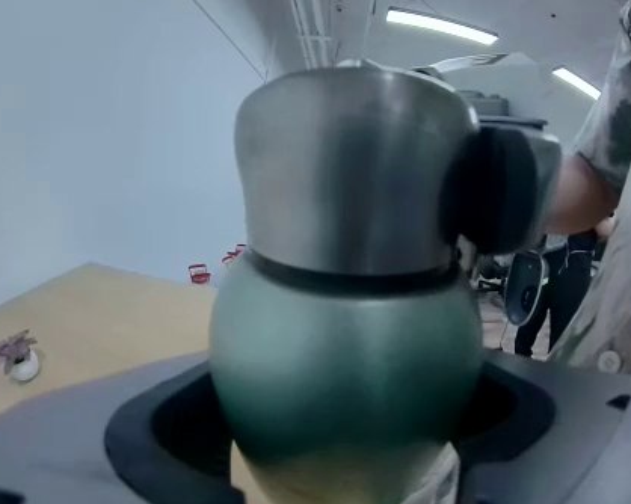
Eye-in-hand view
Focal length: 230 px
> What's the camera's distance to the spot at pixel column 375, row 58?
3.980 metres.
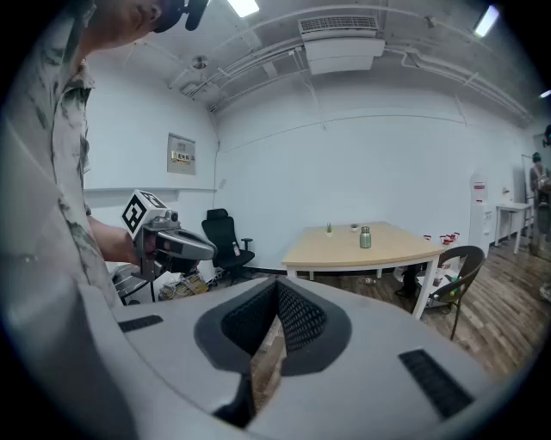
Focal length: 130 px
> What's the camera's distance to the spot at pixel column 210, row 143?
2.059 metres.
